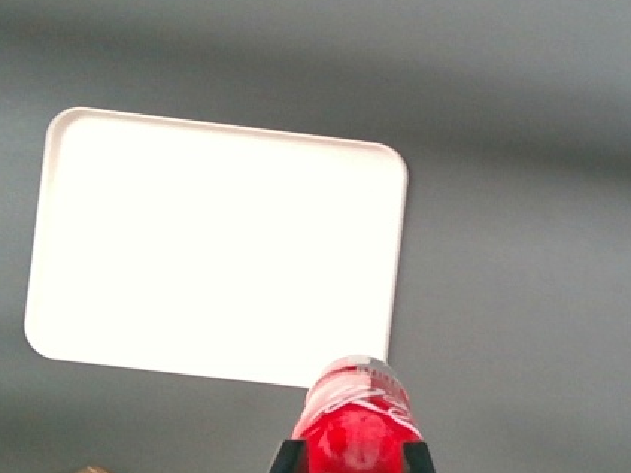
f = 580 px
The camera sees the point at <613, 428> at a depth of 22.9 inches.
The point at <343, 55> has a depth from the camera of 24.9 inches.
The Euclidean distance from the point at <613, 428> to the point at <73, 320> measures 23.4 inches.
